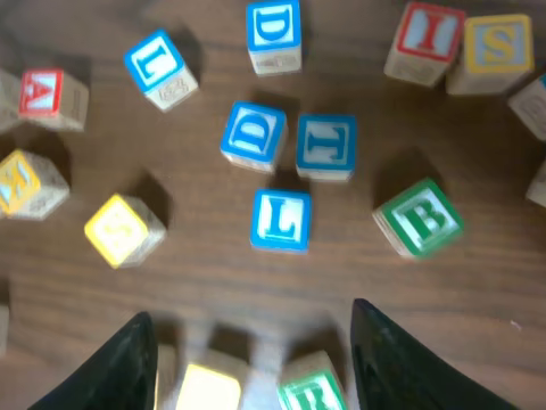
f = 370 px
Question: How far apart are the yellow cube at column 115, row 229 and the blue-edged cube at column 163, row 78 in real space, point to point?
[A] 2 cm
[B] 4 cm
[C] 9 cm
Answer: [C] 9 cm

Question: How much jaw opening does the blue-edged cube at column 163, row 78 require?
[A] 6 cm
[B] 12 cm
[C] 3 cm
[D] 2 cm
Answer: [C] 3 cm

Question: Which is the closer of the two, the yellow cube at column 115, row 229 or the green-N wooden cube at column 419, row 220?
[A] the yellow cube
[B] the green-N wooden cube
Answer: [B] the green-N wooden cube

